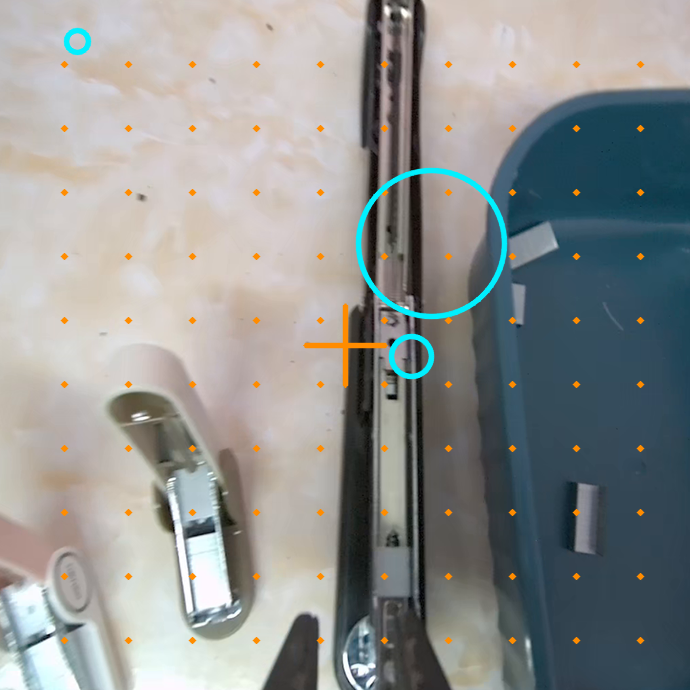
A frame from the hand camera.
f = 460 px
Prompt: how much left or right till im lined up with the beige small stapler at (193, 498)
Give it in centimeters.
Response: 6 centimetres to the left

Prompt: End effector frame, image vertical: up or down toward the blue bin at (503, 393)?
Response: up

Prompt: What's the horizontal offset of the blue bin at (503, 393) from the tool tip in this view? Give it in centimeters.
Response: 5 centimetres to the right

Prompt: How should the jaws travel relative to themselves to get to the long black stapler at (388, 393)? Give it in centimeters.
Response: 1 centimetre to the right, then 0 centimetres up, then 9 centimetres forward

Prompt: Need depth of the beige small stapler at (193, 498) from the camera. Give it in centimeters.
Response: 17 centimetres

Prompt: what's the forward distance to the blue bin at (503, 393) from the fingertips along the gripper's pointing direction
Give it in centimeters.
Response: 6 centimetres

